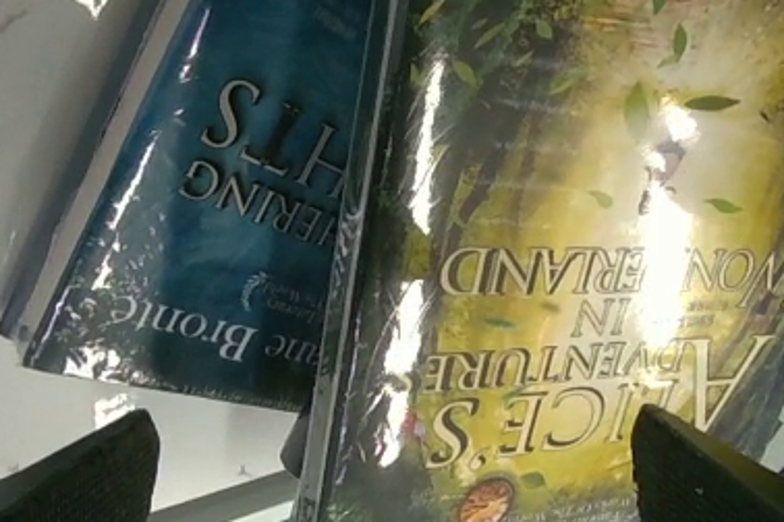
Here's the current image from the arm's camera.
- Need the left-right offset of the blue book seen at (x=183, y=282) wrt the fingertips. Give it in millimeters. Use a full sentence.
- Seen from the wrist camera, the blue book seen at (x=183, y=282) is offset from the fingertips by 50 millimeters to the left.
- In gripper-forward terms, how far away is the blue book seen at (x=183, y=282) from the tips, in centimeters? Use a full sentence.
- The gripper's remaining advance to be level with the blue book seen at (x=183, y=282) is 5 centimeters.
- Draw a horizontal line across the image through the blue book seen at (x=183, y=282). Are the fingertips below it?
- Yes.
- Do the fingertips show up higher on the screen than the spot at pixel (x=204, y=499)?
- Yes.
